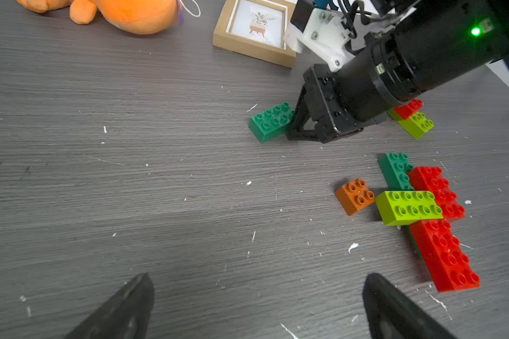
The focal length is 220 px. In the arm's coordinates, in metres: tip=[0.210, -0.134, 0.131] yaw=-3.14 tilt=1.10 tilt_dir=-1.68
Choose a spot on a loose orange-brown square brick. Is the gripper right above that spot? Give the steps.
Loose orange-brown square brick: at (354, 196)
Where the gripper would land: (224, 308)
Gap right in the picture ≈ 0.142 m
Gap up in the picture ≈ 0.106 m
Picture right, in the arm's axes = (cos(yaw), sin(yaw)) = (cos(-3.14), sin(-3.14)) = (-1.000, -0.002)
Picture up, in the arm's axes = (-sin(yaw), cos(yaw)) = (0.002, -1.000)
Move = gap right × picture right + gap up × picture up = 0.142 × (-1.000, -0.002) + 0.106 × (0.002, -1.000) = (-0.142, -0.106) m
Target = tip + move = (0.210, -0.134) + (-0.142, -0.106) = (0.068, -0.240) m
Distance to move = √((-0.142)² + (-0.106)²) = 0.177 m
Lined up (within 0.02 m)? 0.177 ≥ 0.02, so no
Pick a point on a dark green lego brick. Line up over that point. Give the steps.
Dark green lego brick: at (270, 122)
Where the gripper would land: (224, 308)
Gap right in the picture ≈ 0.043 m
Gap up in the picture ≈ 0.196 m
Picture right, in the arm's axes = (cos(yaw), sin(yaw)) = (cos(-3.14), sin(-3.14)) = (-1.000, -0.002)
Picture up, in the arm's axes = (-sin(yaw), cos(yaw)) = (0.002, -1.000)
Move = gap right × picture right + gap up × picture up = 0.043 × (-1.000, -0.002) + 0.196 × (0.002, -1.000) = (-0.043, -0.196) m
Target = tip + move = (0.210, -0.134) + (-0.043, -0.196) = (0.167, -0.330) m
Distance to move = √((-0.043)² + (-0.196)²) = 0.201 m
Lined up before moving (within 0.02 m)? 0.201 ≥ 0.02, so no
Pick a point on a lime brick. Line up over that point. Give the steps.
Lime brick: at (409, 208)
Where the gripper would land: (224, 308)
Gap right in the picture ≈ 0.190 m
Gap up in the picture ≈ 0.088 m
Picture right, in the arm's axes = (cos(yaw), sin(yaw)) = (cos(-3.14), sin(-3.14)) = (-1.000, -0.002)
Picture up, in the arm's axes = (-sin(yaw), cos(yaw)) = (0.002, -1.000)
Move = gap right × picture right + gap up × picture up = 0.190 × (-1.000, -0.002) + 0.088 × (0.002, -1.000) = (-0.190, -0.088) m
Target = tip + move = (0.210, -0.134) + (-0.190, -0.088) = (0.020, -0.222) m
Distance to move = √((-0.190)² + (-0.088)²) = 0.209 m
Lined up before moving (within 0.02 m)? 0.209 ≥ 0.02, so no
